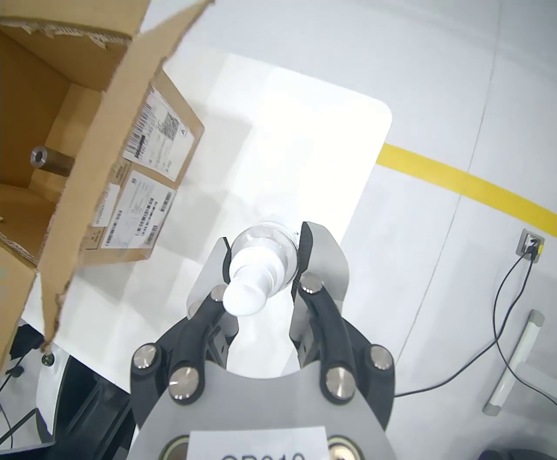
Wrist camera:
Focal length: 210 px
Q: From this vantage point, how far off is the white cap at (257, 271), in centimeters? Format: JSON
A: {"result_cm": 8.5}
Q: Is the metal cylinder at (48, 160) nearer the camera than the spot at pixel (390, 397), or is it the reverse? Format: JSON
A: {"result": "spot at pixel (390, 397)"}
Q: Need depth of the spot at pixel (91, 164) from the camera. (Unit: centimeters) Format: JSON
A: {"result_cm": 16.8}
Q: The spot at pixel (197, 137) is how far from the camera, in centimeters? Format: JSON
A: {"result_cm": 32.1}
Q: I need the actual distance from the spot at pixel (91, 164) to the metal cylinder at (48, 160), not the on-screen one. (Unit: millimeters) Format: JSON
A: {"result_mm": 251}
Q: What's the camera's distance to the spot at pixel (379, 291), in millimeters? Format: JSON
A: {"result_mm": 864}
